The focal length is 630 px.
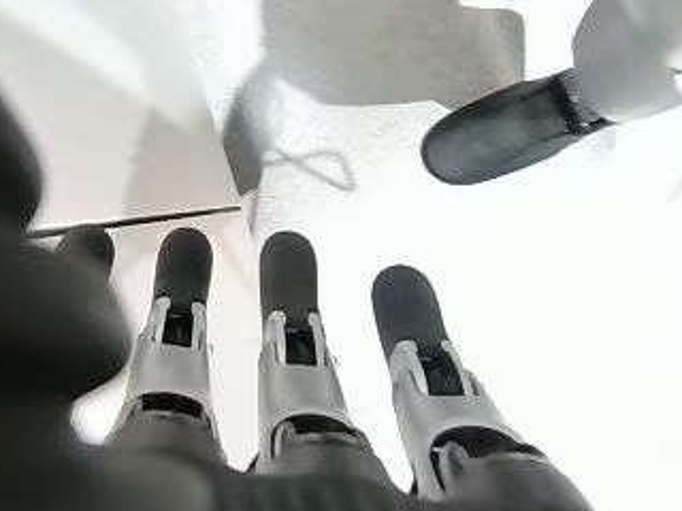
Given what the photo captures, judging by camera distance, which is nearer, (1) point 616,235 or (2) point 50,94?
(2) point 50,94

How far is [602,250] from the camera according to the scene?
1.851 feet

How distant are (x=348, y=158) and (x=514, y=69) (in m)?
0.143

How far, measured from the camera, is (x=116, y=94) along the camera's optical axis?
326mm

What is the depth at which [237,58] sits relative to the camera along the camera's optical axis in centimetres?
55.8

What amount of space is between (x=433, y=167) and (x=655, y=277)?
0.183 m

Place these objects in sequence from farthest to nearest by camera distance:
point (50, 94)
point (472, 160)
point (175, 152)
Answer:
1. point (472, 160)
2. point (175, 152)
3. point (50, 94)

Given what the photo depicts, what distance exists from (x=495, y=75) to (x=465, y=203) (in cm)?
10.4

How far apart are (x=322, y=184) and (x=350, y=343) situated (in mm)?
142

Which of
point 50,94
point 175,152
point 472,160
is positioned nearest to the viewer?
point 50,94

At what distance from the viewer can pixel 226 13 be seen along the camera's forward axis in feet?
1.819

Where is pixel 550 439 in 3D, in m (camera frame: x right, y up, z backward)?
(0.161, -0.148, -0.574)

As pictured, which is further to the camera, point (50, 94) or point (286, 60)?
point (286, 60)

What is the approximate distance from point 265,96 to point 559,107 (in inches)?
8.85

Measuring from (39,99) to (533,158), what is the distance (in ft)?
1.301

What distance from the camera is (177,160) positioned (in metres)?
0.388

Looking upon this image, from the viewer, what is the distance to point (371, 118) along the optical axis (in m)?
0.559

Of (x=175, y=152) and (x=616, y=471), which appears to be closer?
(x=175, y=152)

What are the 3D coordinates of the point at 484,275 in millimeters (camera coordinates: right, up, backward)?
(112, -16, -568)

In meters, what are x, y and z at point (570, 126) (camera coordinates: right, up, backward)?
(0.159, 0.094, -0.516)

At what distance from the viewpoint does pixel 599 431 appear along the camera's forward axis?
57.2 centimetres

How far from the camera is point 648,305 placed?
1.857 ft

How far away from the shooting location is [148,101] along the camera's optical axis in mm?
370
